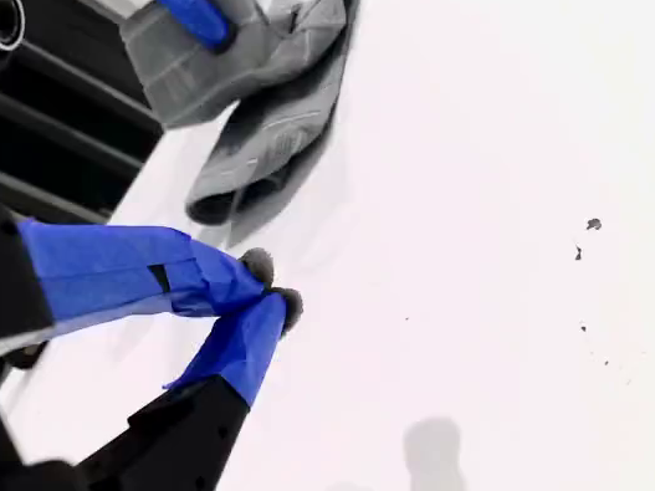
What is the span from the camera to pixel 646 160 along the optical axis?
146 millimetres

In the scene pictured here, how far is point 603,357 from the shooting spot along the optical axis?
0.438 feet

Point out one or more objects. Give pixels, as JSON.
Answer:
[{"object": "towel", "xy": [265, 118]}]

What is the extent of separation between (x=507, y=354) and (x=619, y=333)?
1.17 inches

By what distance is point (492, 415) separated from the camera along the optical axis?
149mm

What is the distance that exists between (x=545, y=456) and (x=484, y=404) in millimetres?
22

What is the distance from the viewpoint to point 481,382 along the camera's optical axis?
0.512 feet

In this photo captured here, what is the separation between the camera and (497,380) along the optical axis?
152mm

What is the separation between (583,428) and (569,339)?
0.02 metres

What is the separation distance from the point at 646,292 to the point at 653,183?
30mm

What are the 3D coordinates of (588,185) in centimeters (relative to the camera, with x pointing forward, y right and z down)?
(15.7, 7.3, -1.7)

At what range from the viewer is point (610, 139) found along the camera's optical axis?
15.8 cm

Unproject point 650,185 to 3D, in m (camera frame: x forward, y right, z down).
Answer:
(0.142, 0.081, -0.015)

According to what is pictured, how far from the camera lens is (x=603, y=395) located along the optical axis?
130 millimetres

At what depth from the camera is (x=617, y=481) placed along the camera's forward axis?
0.12 meters
